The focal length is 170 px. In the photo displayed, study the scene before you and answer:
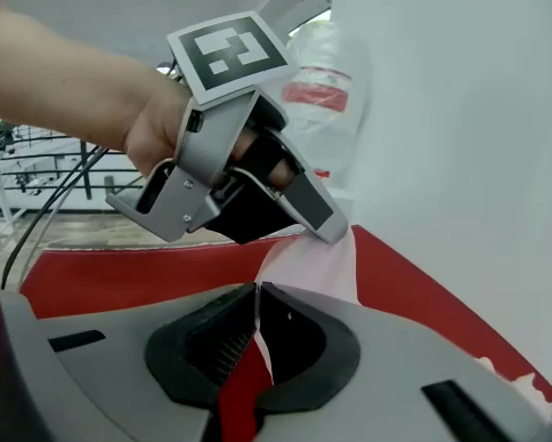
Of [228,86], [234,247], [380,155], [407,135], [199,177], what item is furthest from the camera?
[380,155]

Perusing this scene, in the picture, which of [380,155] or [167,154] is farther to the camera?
[380,155]

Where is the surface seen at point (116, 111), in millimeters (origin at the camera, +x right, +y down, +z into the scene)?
(-112, -76, 78)

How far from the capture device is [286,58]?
0.280 feet

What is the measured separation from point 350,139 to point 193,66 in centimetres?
47.0

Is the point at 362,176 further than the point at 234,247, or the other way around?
the point at 362,176

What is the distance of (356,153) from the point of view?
1.738ft

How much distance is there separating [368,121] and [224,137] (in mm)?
570

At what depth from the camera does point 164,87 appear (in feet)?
0.27

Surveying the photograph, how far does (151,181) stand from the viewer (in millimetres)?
104

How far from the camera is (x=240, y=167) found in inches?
4.07

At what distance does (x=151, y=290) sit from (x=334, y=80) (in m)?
0.55

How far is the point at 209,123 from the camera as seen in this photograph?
0.09 metres

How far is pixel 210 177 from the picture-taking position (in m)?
0.10

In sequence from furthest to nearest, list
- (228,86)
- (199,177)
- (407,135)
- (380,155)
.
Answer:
(380,155)
(407,135)
(199,177)
(228,86)

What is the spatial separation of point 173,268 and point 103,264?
0.12 m

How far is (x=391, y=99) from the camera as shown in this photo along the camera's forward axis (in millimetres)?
393

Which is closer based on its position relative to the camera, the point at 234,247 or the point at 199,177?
the point at 199,177

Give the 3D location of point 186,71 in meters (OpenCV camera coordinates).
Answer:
(-0.054, -0.092, 0.074)

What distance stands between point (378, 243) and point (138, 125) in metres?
0.56

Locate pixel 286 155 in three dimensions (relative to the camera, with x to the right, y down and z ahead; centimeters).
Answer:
(0.7, -4.2, 10.6)

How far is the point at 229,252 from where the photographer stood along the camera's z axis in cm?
31.1

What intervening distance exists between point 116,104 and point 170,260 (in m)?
0.24
